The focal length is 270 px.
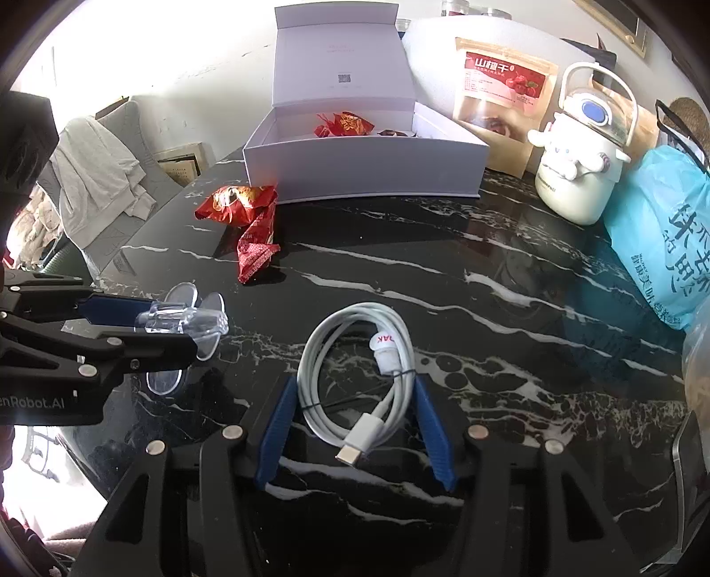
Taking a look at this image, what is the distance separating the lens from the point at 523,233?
211mm

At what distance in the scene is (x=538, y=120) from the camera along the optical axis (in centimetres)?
22.4

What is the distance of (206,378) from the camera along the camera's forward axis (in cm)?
12.9

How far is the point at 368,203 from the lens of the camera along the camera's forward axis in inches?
9.01

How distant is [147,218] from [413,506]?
955 mm

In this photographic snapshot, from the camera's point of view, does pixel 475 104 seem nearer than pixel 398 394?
No

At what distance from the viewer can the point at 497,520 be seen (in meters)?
0.04

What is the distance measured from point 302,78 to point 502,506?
1.622ft

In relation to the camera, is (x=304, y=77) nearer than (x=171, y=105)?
Yes

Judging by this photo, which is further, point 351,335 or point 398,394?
point 351,335

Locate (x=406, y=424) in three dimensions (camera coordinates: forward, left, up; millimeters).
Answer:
(117, -24, -54)

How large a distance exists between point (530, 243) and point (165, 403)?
29.6 centimetres

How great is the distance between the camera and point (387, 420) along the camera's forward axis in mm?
106

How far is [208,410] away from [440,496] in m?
0.12

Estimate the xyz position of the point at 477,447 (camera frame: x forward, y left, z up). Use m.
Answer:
(0.067, -0.037, -0.041)

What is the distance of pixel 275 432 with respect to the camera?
0.08 meters

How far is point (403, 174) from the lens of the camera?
0.22m
